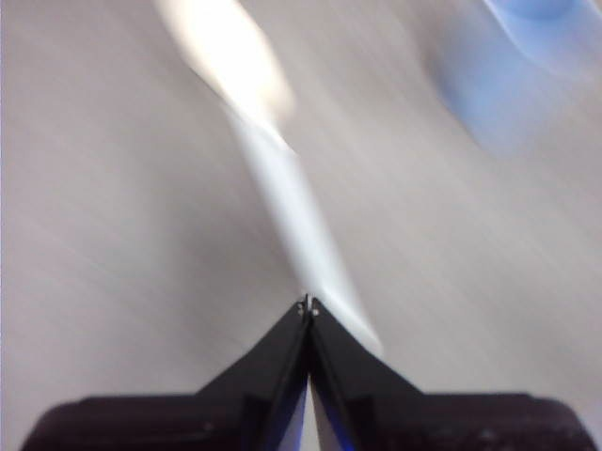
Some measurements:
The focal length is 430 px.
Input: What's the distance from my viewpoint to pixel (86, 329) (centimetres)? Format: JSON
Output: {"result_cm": 28.6}
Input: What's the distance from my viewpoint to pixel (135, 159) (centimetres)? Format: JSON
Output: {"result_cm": 34.0}
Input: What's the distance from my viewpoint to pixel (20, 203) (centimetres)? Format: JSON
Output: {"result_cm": 31.5}
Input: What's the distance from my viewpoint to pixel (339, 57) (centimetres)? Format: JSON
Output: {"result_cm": 40.0}
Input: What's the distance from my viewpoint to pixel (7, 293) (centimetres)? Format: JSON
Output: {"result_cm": 29.0}
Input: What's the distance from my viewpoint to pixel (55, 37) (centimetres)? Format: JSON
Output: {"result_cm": 37.0}
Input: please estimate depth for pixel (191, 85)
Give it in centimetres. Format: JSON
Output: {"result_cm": 37.0}
